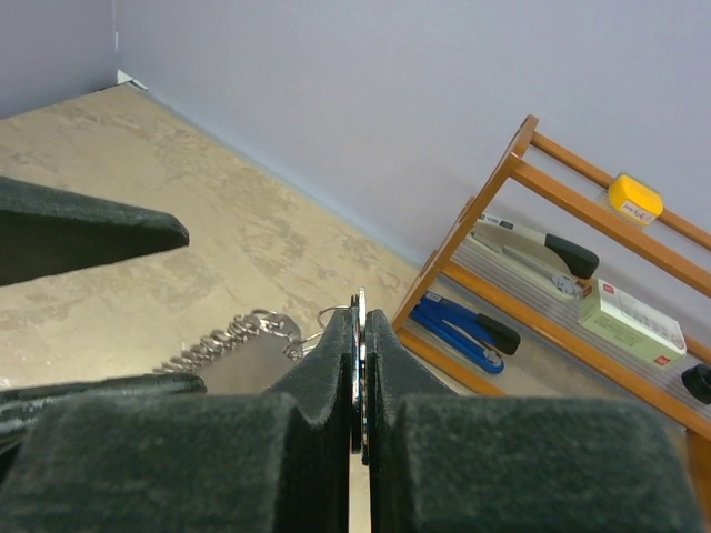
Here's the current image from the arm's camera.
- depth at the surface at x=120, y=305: 0.484 m
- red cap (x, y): Not in this picture
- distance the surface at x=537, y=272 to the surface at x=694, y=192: 0.209 m
